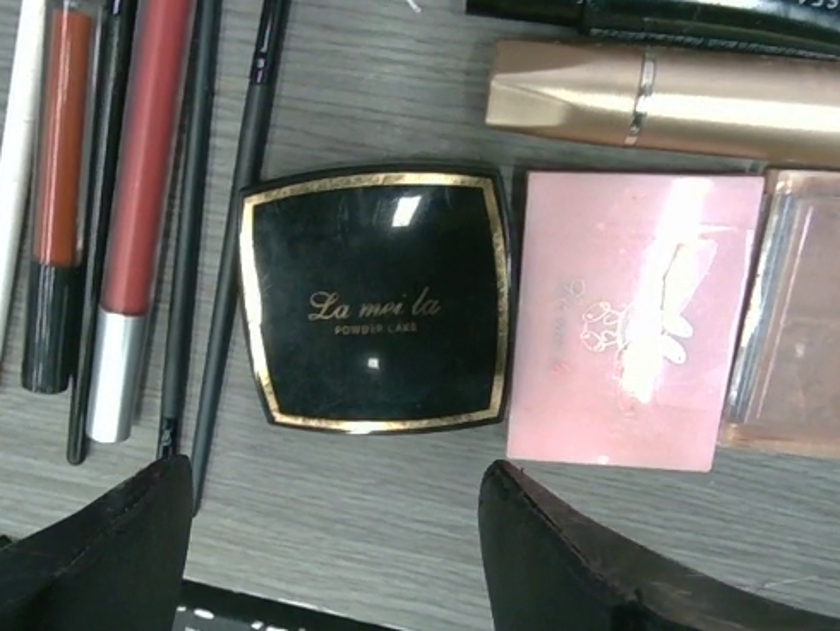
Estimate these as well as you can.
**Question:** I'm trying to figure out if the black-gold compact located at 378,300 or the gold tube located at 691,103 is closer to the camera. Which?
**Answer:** The gold tube.

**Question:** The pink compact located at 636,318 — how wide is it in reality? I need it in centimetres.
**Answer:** 5.1 cm.

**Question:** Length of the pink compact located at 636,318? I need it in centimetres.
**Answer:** 7.1 cm.

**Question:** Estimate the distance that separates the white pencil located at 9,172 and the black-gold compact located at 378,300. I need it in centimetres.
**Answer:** 10.6 cm.

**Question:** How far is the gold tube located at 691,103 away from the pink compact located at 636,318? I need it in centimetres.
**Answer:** 4.9 cm.

